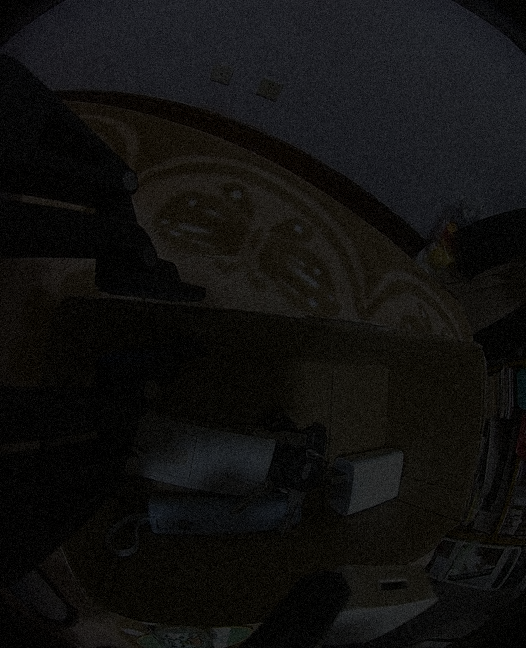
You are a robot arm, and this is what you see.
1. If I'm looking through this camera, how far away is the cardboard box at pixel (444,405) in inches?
6.0in
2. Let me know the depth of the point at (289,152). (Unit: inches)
34.7in
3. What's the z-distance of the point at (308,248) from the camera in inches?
10.1in
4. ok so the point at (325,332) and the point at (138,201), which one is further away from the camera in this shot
the point at (138,201)
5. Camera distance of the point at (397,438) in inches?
7.6in
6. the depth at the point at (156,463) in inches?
5.3in
